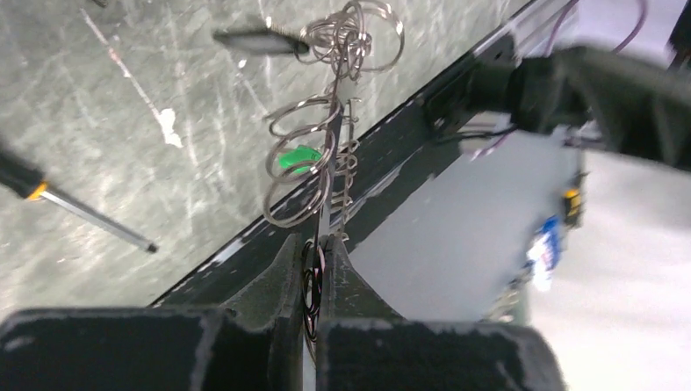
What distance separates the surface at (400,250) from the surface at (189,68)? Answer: 359 millimeters
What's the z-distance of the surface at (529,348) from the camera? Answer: 33 millimeters
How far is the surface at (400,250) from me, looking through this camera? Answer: 536 millimeters
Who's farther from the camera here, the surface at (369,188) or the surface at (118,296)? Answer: the surface at (369,188)
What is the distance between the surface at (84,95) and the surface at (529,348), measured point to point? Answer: 319 millimeters
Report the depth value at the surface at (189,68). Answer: 303 millimeters
